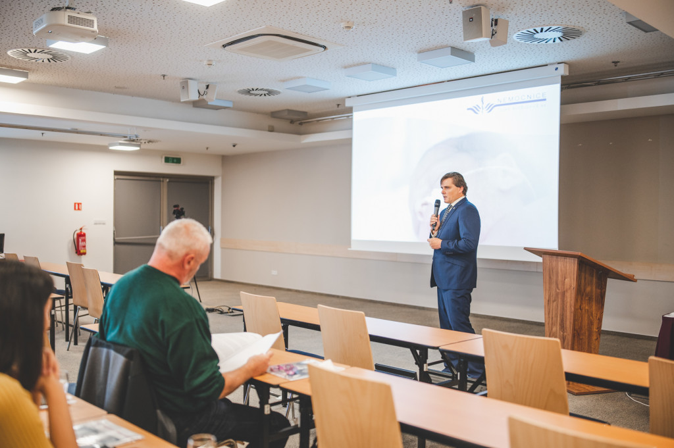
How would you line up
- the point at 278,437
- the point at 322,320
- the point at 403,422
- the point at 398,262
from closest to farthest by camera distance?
1. the point at 403,422
2. the point at 278,437
3. the point at 322,320
4. the point at 398,262

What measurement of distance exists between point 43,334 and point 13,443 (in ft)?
0.89

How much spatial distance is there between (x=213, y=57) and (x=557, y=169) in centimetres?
396

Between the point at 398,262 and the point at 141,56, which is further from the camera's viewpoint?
the point at 398,262

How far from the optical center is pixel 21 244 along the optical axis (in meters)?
9.58

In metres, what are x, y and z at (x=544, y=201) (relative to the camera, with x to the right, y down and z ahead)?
(2.30, -0.25, 6.12)

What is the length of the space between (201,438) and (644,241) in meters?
6.41

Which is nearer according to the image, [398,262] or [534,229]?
[534,229]

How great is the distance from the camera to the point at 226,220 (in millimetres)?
12164

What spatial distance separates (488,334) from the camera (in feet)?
9.20

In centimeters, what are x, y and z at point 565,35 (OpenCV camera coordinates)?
(216, -178, 520)

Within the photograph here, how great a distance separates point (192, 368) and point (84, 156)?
30.8ft

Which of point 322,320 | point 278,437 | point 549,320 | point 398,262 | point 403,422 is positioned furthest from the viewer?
point 398,262

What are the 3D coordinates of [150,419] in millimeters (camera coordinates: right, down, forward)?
(-696, 729, 2055)

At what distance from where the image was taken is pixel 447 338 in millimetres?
3439

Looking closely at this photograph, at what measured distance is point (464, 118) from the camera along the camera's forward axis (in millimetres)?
6773

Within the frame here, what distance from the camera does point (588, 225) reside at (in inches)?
273

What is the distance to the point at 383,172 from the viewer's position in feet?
25.0

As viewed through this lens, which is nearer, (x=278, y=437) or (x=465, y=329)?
(x=278, y=437)

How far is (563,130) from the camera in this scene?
7.13 metres

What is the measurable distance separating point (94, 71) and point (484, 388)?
5643mm

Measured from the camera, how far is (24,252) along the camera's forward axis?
962 cm

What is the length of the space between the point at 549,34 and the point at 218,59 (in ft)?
11.4
